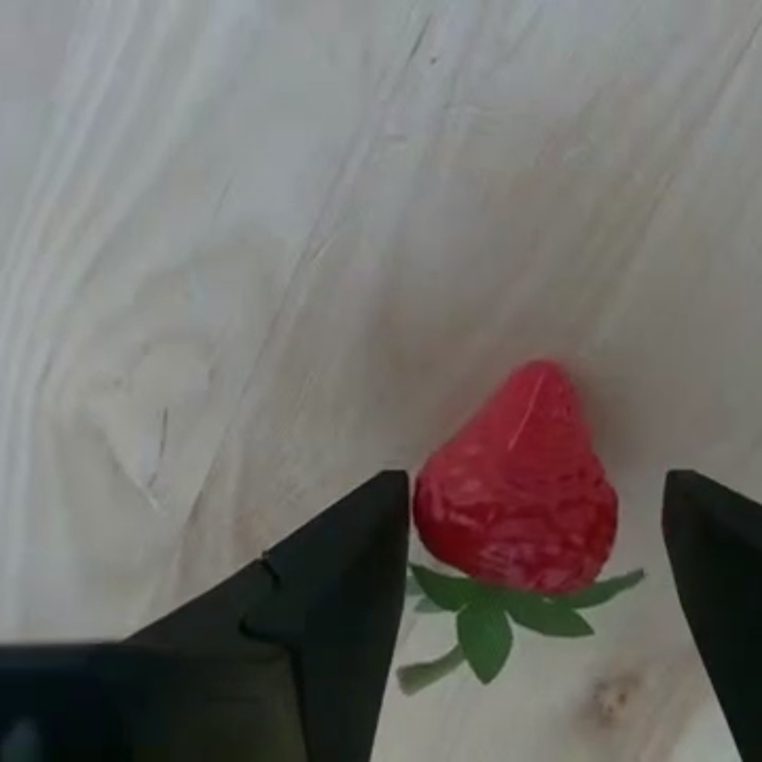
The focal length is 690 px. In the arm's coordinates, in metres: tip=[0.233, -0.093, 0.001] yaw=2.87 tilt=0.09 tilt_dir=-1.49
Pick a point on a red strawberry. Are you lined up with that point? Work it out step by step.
Red strawberry: at (515, 492)
Spot straight below the gripper: (542, 506)
Gap right in the picture ~ -0.004 m
Gap up in the picture ~ 0.008 m
Picture right, in the arm's axes = (cos(yaw), sin(yaw)) = (cos(2.87), sin(2.87)) = (-0.963, 0.268)
Picture up, in the arm's axes = (-sin(yaw), cos(yaw)) = (-0.268, -0.963)
Move = gap right * picture right + gap up * picture up = -0.004 * (-0.963, 0.268) + 0.008 * (-0.268, -0.963) = (0.002, -0.009) m
Target = tip + move = (0.233, -0.093) + (0.002, -0.009) = (0.235, -0.102) m
Distance to move = sqrt(0.002**2 + (-0.009)**2) = 0.009 m
Lined up (within 0.02 m)? 0.009 < 0.02, so yes
